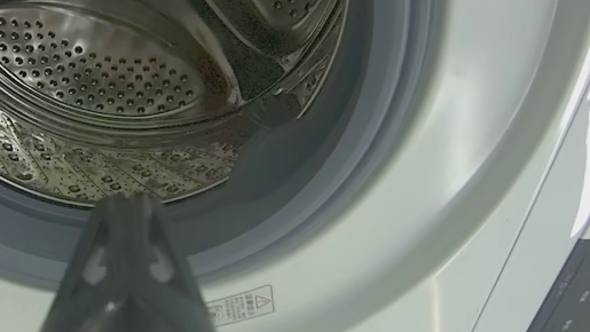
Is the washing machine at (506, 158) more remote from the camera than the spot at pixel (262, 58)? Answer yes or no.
No
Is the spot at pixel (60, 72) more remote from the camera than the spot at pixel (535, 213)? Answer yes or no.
Yes
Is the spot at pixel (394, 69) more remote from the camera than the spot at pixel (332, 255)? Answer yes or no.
No
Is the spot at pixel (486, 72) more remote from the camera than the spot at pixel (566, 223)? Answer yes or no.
No
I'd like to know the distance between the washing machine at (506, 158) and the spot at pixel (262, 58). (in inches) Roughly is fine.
Around 16 inches, point to point.
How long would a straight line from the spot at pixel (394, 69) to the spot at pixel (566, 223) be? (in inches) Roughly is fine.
It comes to 6 inches.
